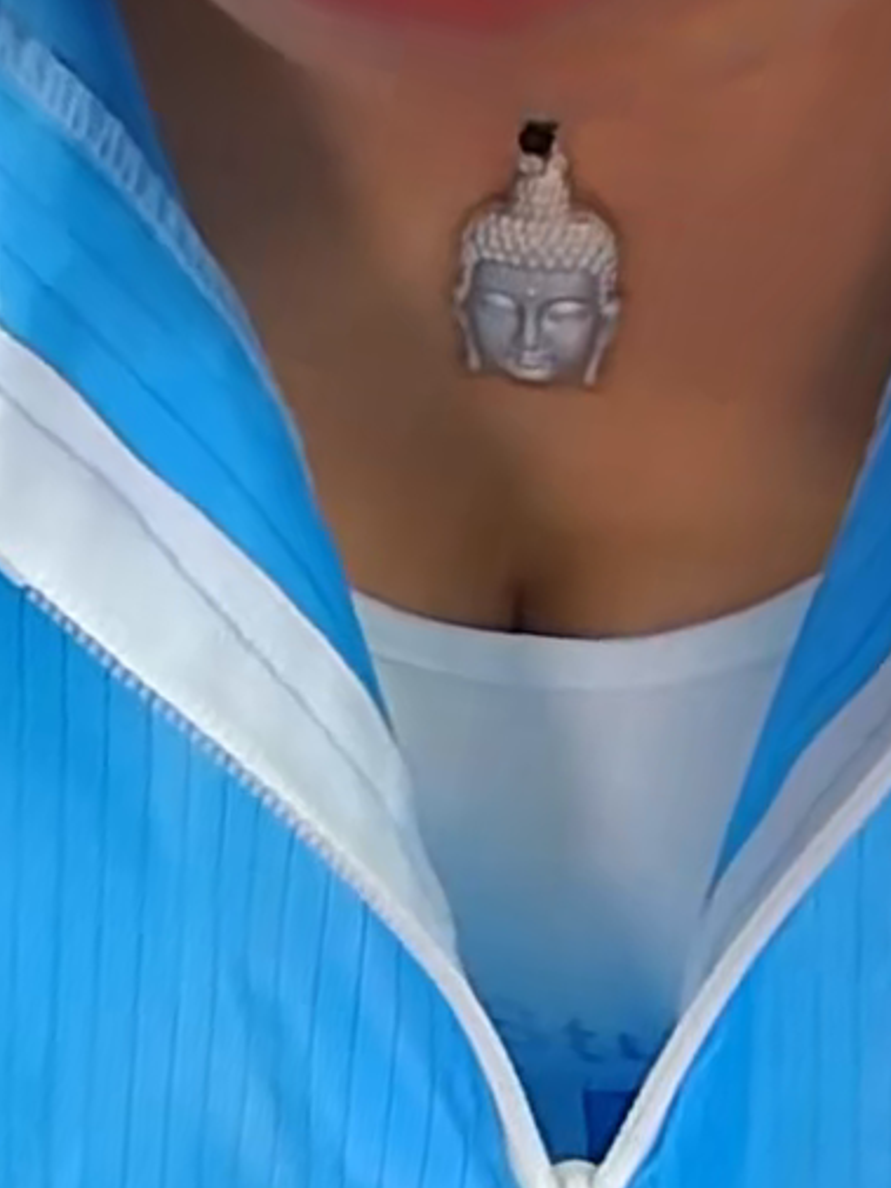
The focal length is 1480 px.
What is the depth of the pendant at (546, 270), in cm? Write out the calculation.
Opposite edges: (537, 120), (537, 388)
Actual size ~ 3.4 cm
Size in the image = 388 - 120 = 268 px
Depth = focal length * actual size / size in the image = 1480 * 3.4 / 268 = 18.8 cm
